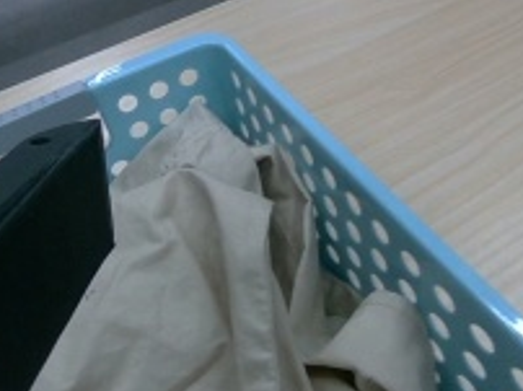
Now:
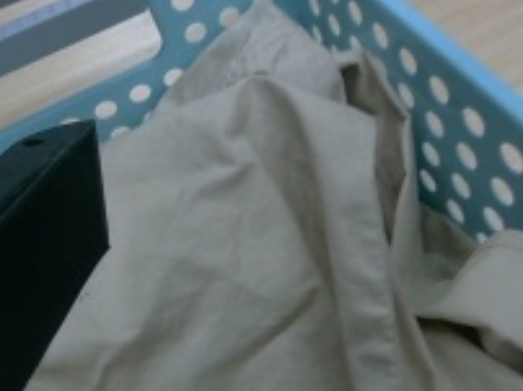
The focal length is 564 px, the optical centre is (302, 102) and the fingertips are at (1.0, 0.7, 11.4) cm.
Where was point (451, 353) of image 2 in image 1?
out of view
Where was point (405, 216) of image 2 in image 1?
[304, 282]
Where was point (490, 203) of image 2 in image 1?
[374, 270]
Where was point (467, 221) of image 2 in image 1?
[362, 287]
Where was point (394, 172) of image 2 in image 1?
[299, 245]
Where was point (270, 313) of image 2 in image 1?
[185, 365]
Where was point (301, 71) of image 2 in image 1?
[222, 163]
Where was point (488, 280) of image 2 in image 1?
[360, 331]
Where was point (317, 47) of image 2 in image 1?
[237, 143]
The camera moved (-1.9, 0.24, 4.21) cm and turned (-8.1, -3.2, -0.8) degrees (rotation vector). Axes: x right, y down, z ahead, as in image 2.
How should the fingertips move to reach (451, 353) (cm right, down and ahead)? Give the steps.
Match in image 1: out of view, so can't triangulate
Depth ≈ 13.7 cm
Right of the camera = (x − centre x) × depth ÷ focal length = (451 − 302) × 13.7 ÷ 564 = 3.6 cm
Down from the camera = (y − centre y) × depth ÷ focal length = (353 − 102) × 13.7 ÷ 564 = 6.1 cm
Offset = (right, down, depth) − fingertips = (3.6, 6.1, 13.7) − (1.0, 0.7, 11.4) = (2.6, 5.4, 2.3) cm
Between the fingers? no
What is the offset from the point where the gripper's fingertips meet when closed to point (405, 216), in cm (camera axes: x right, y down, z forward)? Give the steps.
Match in image 1: (304, 282)
Lens distortion: small
With the camera's turn undone = (304, 282) rotated by (8.1, 3.2, 0.8) degrees = (333, 198)
Shift in x = 333 − 405 = -72 px
Pixels from centre = 333 − 302 = 31 px
Depth = (focal length × move right − pixels from centre × move ahead) ÷ shift = (564 × (-1.9) − 31 × 4.21) ÷ (-72) = (-1071.6 − 130.51) ÷ (-72) = -1202.11 ÷ (-72) = 16.7 cm
Right of the camera = (x − centre x) × depth ÷ focal length = (405 − 302) × 16.7 ÷ 564 = 3.0 cm
Down from the camera = (y − centre y) × depth ÷ focal length = (216 − 102) × 16.7 ÷ 564 = 3.4 cm
Offset = (right, down, depth) − fingertips = (3.0, 3.4, 16.7) − (1.0, 0.7, 11.4) = (2.0, 2.7, 5.3) cm
Between the fingers? no
